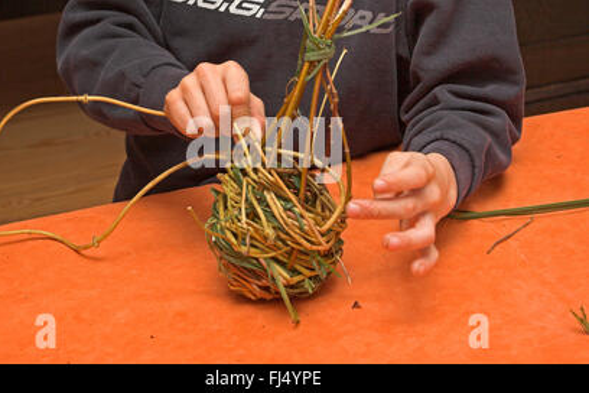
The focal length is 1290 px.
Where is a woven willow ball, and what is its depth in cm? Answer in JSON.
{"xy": [275, 233], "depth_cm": 109.8}
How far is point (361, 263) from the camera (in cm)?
122.9
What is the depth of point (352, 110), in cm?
145.6
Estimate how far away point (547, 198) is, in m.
1.322
